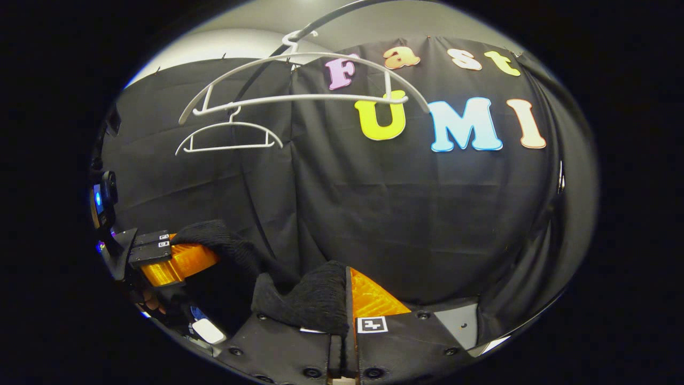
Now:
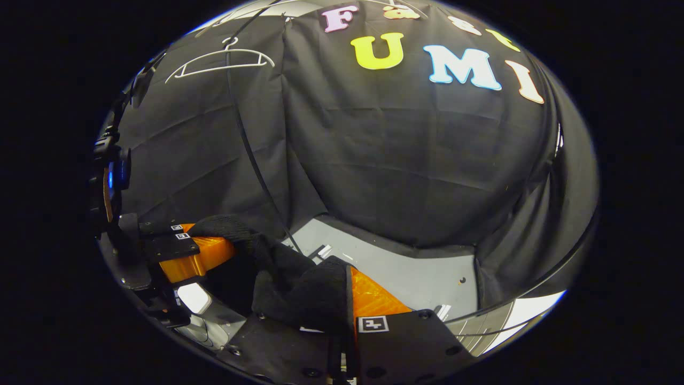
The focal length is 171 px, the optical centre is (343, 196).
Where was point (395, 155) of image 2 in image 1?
[399, 230]
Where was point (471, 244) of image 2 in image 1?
[475, 295]
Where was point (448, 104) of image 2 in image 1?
[449, 175]
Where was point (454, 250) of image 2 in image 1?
[457, 302]
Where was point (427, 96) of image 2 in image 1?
[429, 168]
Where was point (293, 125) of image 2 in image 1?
[303, 197]
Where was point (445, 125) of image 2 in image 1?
[446, 198]
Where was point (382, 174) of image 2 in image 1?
[387, 247]
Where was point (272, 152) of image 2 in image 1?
[284, 224]
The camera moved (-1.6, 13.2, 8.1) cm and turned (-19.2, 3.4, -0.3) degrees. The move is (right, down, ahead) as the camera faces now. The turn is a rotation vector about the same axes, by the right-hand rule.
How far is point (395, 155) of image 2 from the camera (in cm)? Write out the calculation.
In image 1: (399, 230)
Lens distortion: too large to triangulate
Depth by eye ≈ 74.8 cm
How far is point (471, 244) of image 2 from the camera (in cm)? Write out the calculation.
In image 1: (475, 295)
Lens distortion: too large to triangulate
Depth by eye ≈ 84.5 cm
